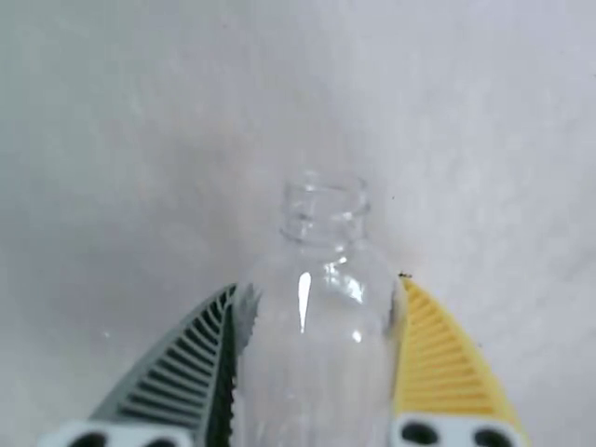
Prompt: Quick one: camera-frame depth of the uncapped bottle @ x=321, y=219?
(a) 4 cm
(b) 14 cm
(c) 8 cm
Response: b

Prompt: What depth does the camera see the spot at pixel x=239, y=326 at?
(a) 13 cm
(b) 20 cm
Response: a

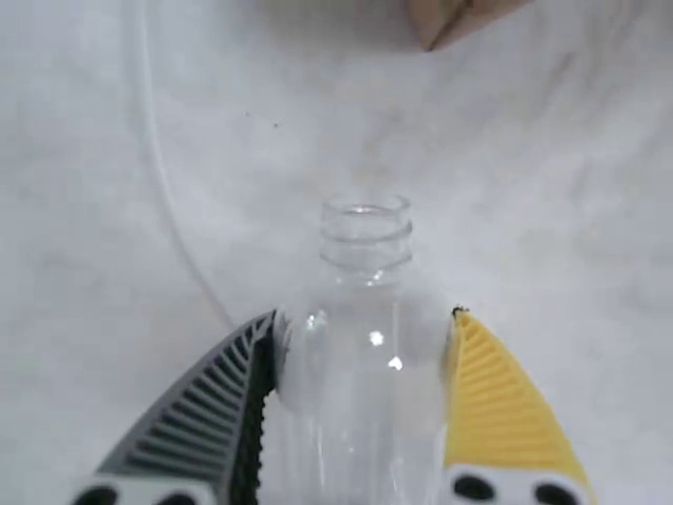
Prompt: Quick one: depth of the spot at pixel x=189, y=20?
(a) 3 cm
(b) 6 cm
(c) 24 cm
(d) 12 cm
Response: d

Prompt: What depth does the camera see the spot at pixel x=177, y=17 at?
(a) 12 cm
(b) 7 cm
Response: a

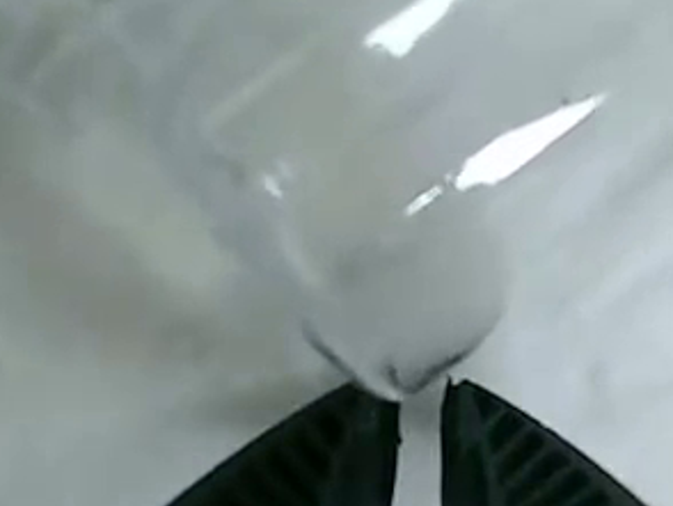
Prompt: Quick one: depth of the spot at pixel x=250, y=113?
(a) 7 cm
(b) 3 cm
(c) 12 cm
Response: c

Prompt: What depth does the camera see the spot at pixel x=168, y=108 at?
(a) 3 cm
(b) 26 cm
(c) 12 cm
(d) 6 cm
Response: c

